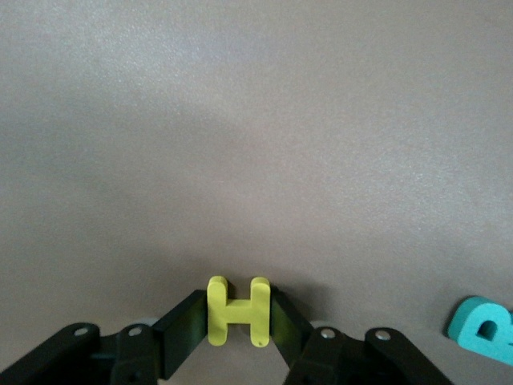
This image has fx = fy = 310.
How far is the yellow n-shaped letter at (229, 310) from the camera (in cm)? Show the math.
Actual size ≈ 2.8 cm
Opposite edges: (208, 310), (269, 312)
Apparent size = √((269 - 208)² + (312 - 310)²) = 61 px
Distance from the camera = focal length · actual size / apparent size = 310 · 2.8 / 61 = 14.2 cm
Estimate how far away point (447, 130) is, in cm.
14.0
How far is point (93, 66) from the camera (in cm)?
13.9
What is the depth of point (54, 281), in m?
0.15
